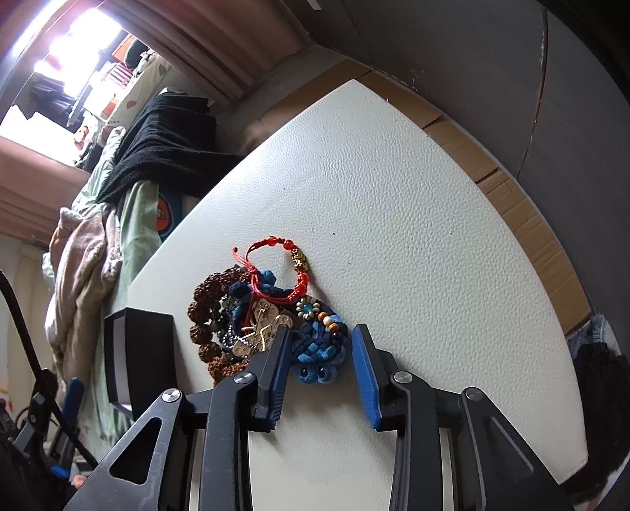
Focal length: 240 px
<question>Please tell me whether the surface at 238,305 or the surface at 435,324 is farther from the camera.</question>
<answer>My answer is the surface at 238,305.</answer>
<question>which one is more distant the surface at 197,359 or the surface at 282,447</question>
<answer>The surface at 197,359, I'd say.</answer>
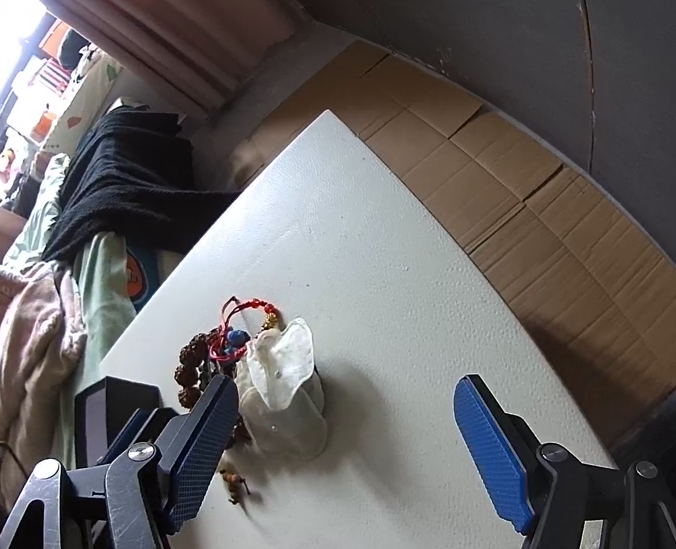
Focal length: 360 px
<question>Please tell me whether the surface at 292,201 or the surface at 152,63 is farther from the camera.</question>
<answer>My answer is the surface at 152,63.</answer>
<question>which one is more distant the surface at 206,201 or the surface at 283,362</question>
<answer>The surface at 206,201, I'd say.</answer>
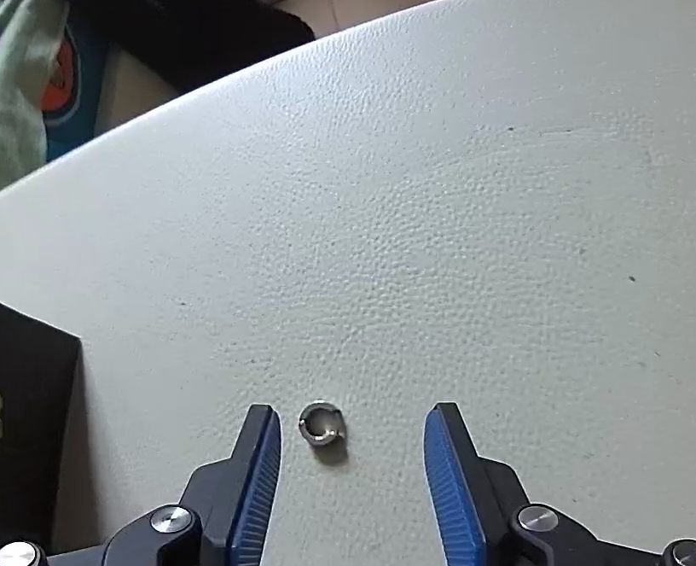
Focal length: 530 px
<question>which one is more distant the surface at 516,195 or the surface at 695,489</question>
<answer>The surface at 516,195, I'd say.</answer>
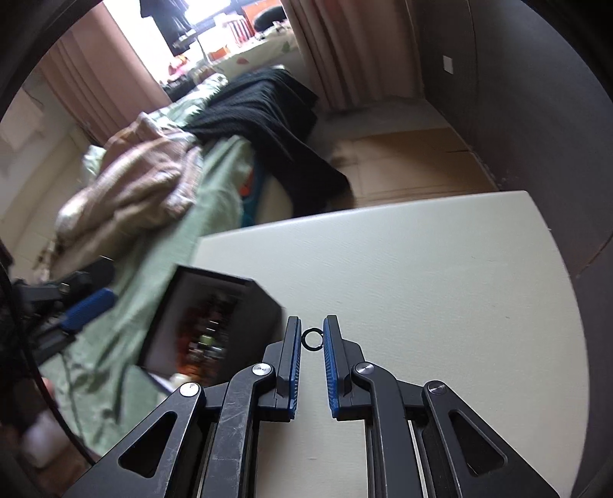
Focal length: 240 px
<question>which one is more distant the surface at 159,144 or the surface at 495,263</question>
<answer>The surface at 159,144, I'd say.</answer>
